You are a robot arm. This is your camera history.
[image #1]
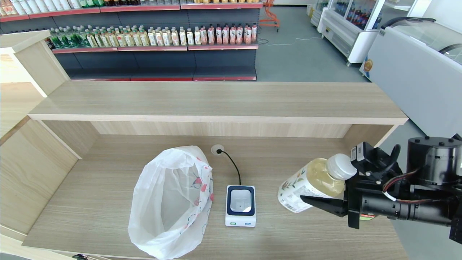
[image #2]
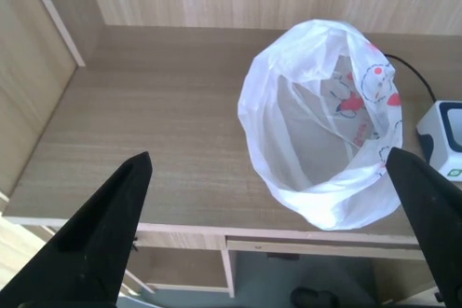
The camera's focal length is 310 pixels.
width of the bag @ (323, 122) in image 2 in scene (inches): 8.9
